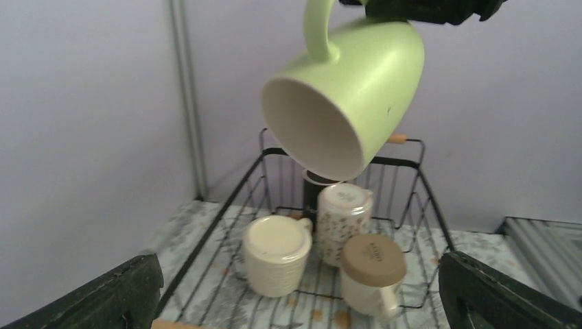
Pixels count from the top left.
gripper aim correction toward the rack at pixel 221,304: 116 mm left and 324 mm down
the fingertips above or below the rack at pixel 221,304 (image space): above
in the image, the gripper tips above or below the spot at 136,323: above
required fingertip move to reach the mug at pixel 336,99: 20 mm right, 37 mm up and 82 mm forward
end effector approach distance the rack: 253 mm
